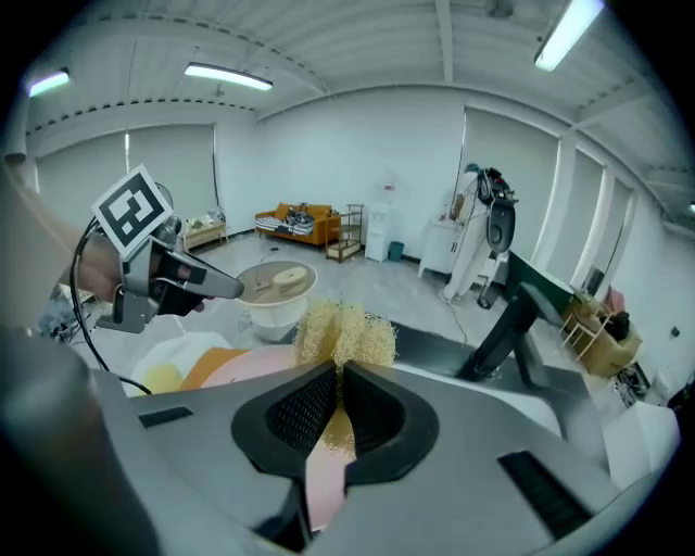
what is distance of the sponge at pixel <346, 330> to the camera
The sponge at pixel <346, 330> is at a depth of 10.4 centimetres.
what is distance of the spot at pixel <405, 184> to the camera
The spot at pixel <405, 184> is at a depth of 208.9 centimetres.
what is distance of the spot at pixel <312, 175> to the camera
The spot at pixel <312, 175> is at a depth of 253.8 centimetres.
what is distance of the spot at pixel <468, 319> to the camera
The spot at pixel <468, 319> is at a depth of 144.8 centimetres.
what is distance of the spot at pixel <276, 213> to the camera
The spot at pixel <276, 213> is at a depth of 298.3 centimetres.
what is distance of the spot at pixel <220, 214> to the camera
The spot at pixel <220, 214> is at a depth of 255.5 centimetres.
